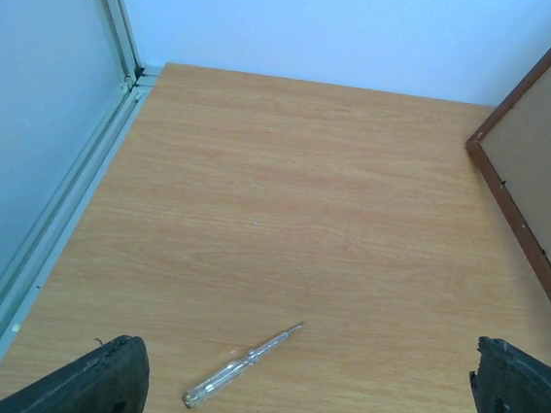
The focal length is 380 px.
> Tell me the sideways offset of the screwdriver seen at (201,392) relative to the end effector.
Left by 98mm.
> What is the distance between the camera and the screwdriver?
337mm.
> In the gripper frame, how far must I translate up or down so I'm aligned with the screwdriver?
Down by 209mm.
